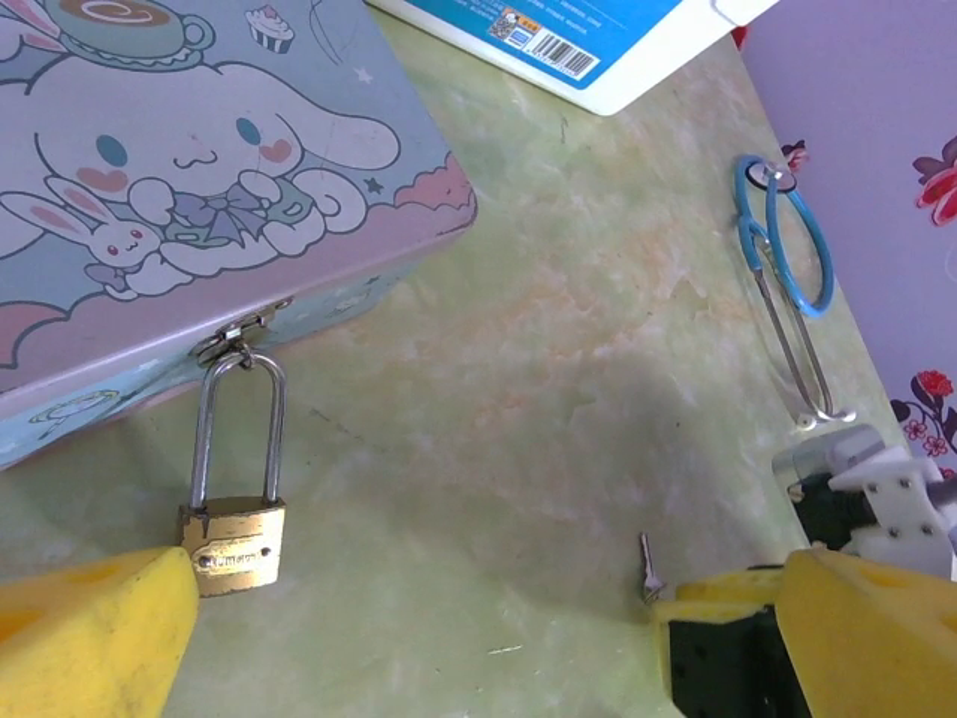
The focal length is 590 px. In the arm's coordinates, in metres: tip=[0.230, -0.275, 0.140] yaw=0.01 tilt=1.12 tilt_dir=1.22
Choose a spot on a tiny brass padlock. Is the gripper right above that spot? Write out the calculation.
Tiny brass padlock: pixel (231, 546)
Spot straight below the gripper: (252, 598)
Offset right in the image ≈ -0.015 m
Offset up in the image ≈ 0.012 m
Image right, in the arm's axes = (cos(yaw), sin(yaw)) = (cos(0.01), sin(0.01)) = (1.000, 0.010)
Image up, in the arm's axes = (-sin(yaw), cos(yaw)) = (-0.010, 1.000)
Move = offset right × image right + offset up × image up = -0.015 × (1.000, 0.010) + 0.012 × (-0.010, 1.000) = (-0.015, 0.012) m
New position = tip + move = (0.230, -0.275) + (-0.015, 0.012) = (0.215, -0.263) m
Length of the move = √((-0.015)² + 0.012²) = 0.019 m
Lined up (within 0.02 m)? 0.019 < 0.02, so yes
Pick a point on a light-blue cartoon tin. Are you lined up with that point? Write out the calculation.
Light-blue cartoon tin: pixel (195, 166)
Spot straight below the gripper: (252, 598)
Offset right in the image ≈ -0.055 m
Offset up in the image ≈ 0.091 m
Image right, in the arm's axes = (cos(yaw), sin(yaw)) = (cos(0.01), sin(0.01)) = (1.000, 0.010)
Image up, in the arm's axes = (-sin(yaw), cos(yaw)) = (-0.010, 1.000)
Move = offset right × image right + offset up × image up = -0.055 × (1.000, 0.010) + 0.091 × (-0.010, 1.000) = (-0.056, 0.090) m
New position = tip + move = (0.230, -0.275) + (-0.056, 0.090) = (0.174, -0.185) m
Length of the move = √((-0.056)² + 0.090²) = 0.106 m
Lined up (within 0.02 m)? 0.106 ≥ 0.02, so no
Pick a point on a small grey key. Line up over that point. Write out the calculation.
Small grey key: pixel (648, 566)
Spot straight below the gripper: (252, 598)
Offset right in the image ≈ 0.187 m
Offset up in the image ≈ 0.028 m
Image right, in the arm's axes = (cos(yaw), sin(yaw)) = (cos(0.01), sin(0.01)) = (1.000, 0.010)
Image up, in the arm's axes = (-sin(yaw), cos(yaw)) = (-0.010, 1.000)
Move = offset right × image right + offset up × image up = 0.187 × (1.000, 0.010) + 0.028 × (-0.010, 1.000) = (0.187, 0.030) m
New position = tip + move = (0.230, -0.275) + (0.187, 0.030) = (0.417, -0.245) m
Length of the move = √(0.187² + 0.030²) = 0.189 m
Lined up before the move (within 0.02 m)? 0.189 ≥ 0.02, so no
